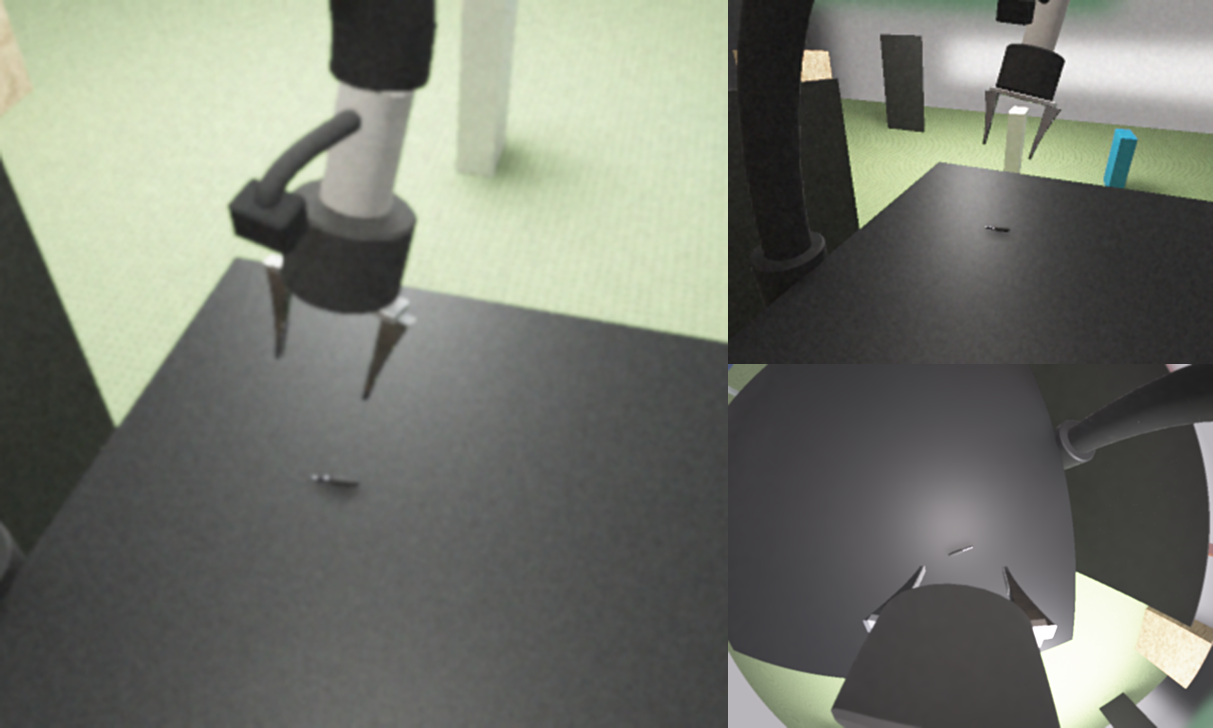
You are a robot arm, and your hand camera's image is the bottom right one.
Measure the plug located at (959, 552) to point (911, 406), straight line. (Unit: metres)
0.274 m

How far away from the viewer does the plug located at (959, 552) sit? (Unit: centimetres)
29.9 cm

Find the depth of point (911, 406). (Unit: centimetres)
26.0 cm

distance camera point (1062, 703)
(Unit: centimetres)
139.2 cm

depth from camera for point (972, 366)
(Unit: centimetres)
25.6 cm

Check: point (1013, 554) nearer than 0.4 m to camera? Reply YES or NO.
YES

